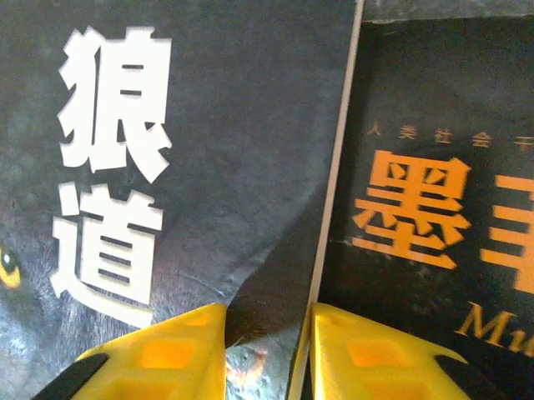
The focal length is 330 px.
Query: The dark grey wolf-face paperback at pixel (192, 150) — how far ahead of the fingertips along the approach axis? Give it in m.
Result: 0.023
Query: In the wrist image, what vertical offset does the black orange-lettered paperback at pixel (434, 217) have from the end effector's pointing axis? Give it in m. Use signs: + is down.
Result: -0.033
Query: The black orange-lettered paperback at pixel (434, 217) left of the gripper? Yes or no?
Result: No
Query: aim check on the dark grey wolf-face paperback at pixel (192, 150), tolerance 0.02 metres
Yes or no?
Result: No
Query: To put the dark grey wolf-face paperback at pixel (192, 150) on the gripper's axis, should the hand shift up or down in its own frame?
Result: up
